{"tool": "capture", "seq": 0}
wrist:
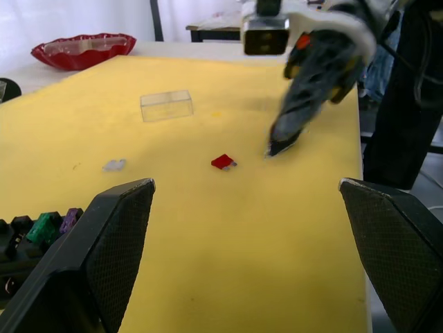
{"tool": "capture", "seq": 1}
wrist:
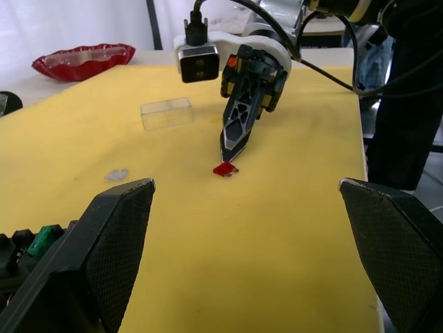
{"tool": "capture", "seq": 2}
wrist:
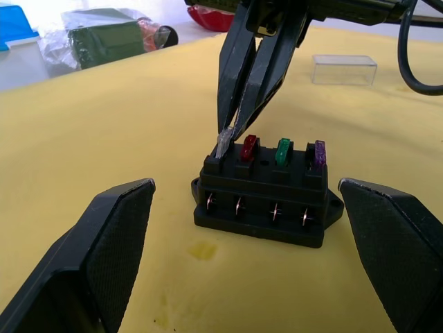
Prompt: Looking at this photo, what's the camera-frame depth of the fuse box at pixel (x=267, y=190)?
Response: approximately 0.136 m

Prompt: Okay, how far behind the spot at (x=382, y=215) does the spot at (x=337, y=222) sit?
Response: approximately 0.066 m

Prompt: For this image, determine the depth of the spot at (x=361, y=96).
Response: approximately 0.280 m

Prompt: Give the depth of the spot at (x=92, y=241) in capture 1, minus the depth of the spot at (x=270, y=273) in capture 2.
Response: -0.060 m

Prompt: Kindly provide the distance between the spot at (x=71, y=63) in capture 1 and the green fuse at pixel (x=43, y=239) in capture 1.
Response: approximately 0.647 m

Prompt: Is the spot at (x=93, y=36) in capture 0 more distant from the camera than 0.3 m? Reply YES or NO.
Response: YES

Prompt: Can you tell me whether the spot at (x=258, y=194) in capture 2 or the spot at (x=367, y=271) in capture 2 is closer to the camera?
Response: the spot at (x=367, y=271) in capture 2

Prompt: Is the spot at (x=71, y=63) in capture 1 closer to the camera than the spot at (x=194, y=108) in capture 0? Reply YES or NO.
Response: NO

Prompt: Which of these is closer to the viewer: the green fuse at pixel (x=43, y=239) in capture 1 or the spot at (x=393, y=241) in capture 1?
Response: the spot at (x=393, y=241) in capture 1

